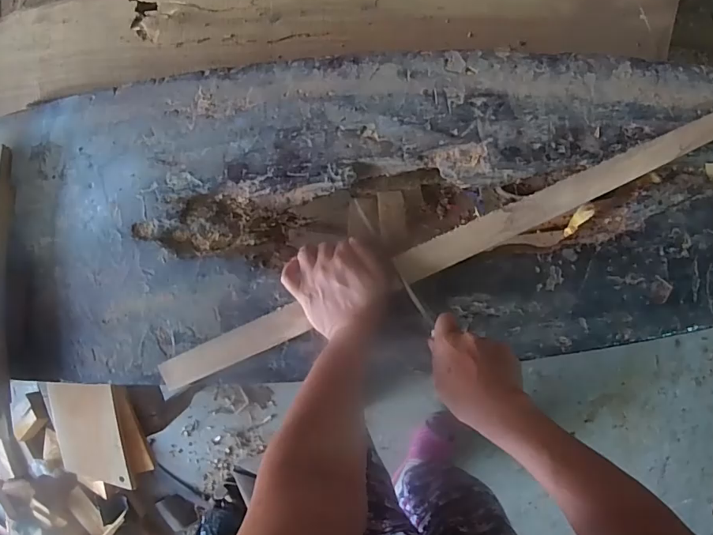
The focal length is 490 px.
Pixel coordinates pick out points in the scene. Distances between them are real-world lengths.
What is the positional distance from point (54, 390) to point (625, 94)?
1.176 meters

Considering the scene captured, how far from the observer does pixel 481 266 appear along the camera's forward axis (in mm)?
555

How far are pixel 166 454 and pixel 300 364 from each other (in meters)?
0.930

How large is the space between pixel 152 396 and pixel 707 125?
1.129 meters

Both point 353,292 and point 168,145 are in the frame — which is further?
point 168,145

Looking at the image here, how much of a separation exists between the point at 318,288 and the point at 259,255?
95mm

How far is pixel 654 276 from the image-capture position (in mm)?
543

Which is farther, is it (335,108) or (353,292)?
(335,108)

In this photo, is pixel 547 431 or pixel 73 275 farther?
pixel 73 275

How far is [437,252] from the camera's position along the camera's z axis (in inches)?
21.36

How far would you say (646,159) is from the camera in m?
0.526

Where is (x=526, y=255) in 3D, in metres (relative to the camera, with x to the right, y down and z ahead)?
(0.201, -0.013, 0.554)

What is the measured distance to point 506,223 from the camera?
0.541 metres

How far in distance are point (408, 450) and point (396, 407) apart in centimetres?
18.5

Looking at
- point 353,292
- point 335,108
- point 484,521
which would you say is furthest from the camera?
point 484,521

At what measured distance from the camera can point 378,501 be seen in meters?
0.680

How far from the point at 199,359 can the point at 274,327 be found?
103 millimetres

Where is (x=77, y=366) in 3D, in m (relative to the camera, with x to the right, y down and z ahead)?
(-0.381, 0.133, 0.570)

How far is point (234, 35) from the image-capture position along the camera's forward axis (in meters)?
0.888

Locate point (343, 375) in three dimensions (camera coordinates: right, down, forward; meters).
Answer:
(-0.012, 0.090, 0.402)

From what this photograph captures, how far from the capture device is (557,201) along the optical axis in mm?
535

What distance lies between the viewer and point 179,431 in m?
1.233

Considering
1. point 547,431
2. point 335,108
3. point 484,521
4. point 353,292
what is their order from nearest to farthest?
point 547,431 → point 353,292 → point 335,108 → point 484,521
